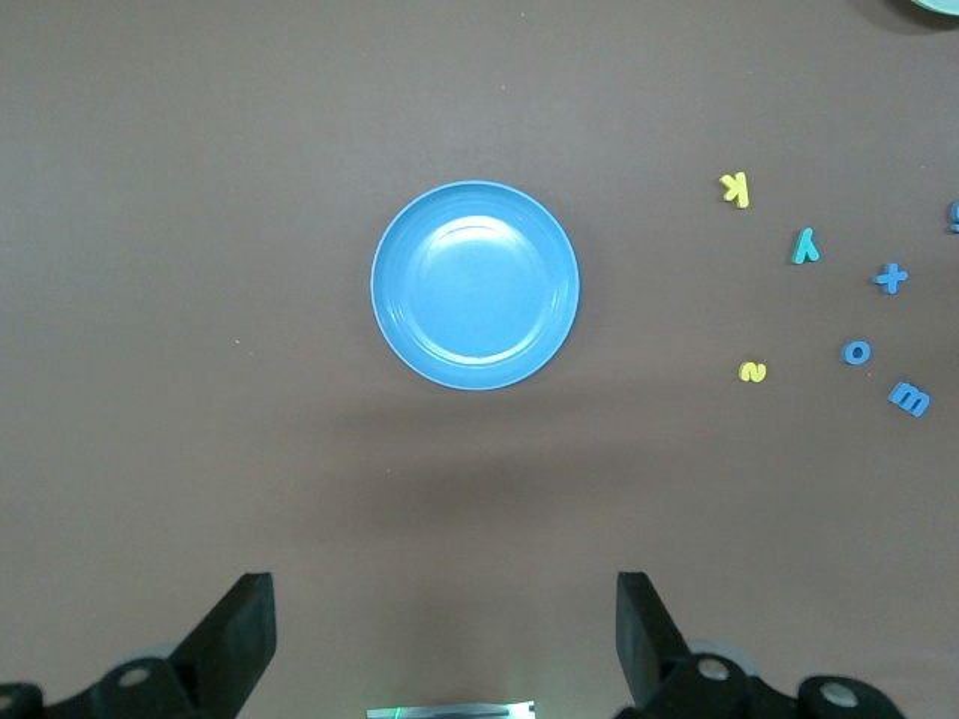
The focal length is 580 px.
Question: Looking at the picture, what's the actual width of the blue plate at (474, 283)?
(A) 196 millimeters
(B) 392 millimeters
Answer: (A) 196 millimeters

